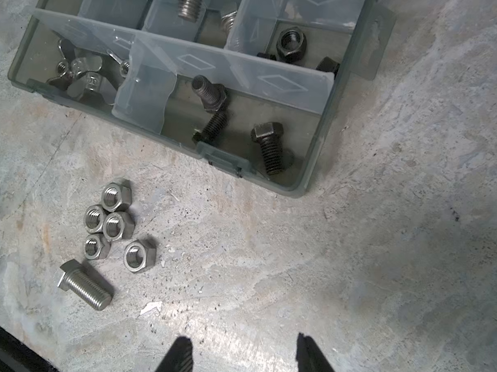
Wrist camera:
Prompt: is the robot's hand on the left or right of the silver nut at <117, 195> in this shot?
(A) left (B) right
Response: B

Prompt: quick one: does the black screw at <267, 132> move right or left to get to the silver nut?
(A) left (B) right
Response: A

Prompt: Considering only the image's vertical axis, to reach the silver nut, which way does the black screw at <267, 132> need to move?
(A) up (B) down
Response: B

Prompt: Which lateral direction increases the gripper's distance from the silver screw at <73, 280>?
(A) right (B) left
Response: A

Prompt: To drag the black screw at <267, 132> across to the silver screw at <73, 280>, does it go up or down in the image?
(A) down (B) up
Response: A

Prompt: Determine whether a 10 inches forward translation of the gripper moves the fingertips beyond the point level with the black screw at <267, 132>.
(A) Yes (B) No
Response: A

